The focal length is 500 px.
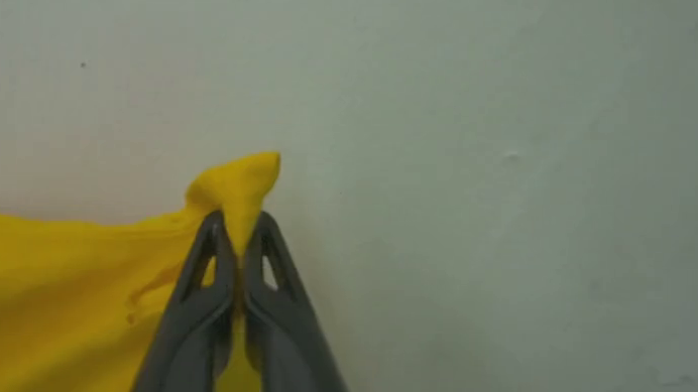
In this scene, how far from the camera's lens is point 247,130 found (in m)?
0.143

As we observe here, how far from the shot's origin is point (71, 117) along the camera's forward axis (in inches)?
5.63

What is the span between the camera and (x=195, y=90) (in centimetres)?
14.3

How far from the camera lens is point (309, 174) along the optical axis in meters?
0.146

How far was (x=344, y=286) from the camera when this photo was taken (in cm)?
15.6

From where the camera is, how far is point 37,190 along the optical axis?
5.56 inches
